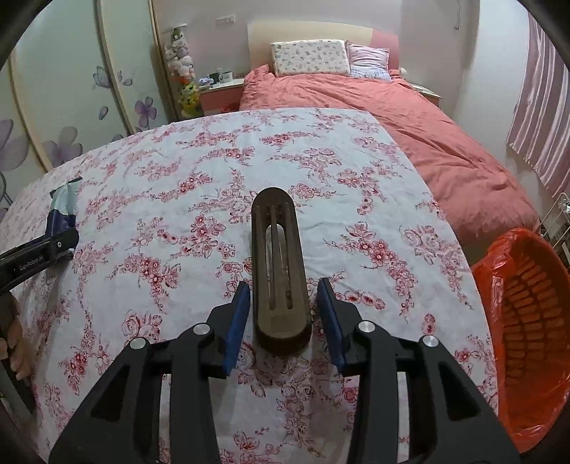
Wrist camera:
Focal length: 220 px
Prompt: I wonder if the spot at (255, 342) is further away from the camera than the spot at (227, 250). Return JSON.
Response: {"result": false}

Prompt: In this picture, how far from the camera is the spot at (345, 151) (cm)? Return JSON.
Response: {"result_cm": 22.8}

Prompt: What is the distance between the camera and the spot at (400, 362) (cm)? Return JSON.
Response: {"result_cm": 6.3}

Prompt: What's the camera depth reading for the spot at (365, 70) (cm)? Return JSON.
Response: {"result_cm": 149.5}

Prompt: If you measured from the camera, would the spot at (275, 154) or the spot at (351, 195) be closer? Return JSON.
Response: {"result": "spot at (351, 195)"}

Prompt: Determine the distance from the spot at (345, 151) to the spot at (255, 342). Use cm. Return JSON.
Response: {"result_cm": 21.0}

